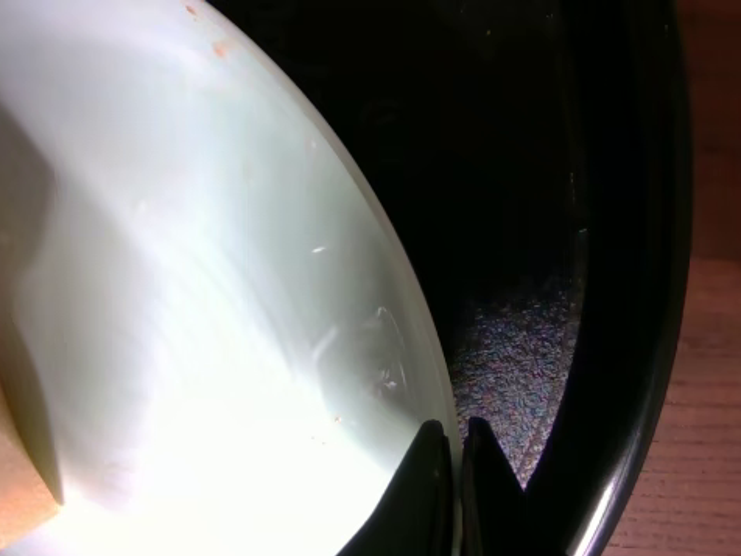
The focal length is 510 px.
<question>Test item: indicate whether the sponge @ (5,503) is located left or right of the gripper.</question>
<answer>The answer is left.</answer>
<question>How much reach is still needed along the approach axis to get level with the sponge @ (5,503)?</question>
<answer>1.4 centimetres or so.</answer>
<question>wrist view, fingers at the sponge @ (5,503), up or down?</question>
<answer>Shift down.</answer>
